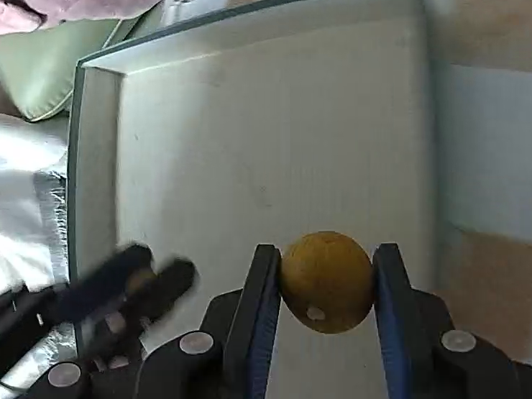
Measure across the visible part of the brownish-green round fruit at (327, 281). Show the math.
Actual size ≈ 2.6 cm
Edge pixels: (327, 231), (327, 333)
Size in the image = 333 - 231 = 102 px
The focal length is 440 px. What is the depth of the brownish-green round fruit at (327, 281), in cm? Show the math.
Distance = focal length × actual size / size in the image = 440 × 2.6 / 102 = 11.2 cm
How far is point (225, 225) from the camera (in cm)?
21.6
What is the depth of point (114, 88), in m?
0.266
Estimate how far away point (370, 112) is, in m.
0.186
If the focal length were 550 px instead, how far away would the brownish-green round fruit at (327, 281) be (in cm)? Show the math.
Distance = focal length × actual size / size in the image = 550 × 2.6 / 102 = 14.0 cm
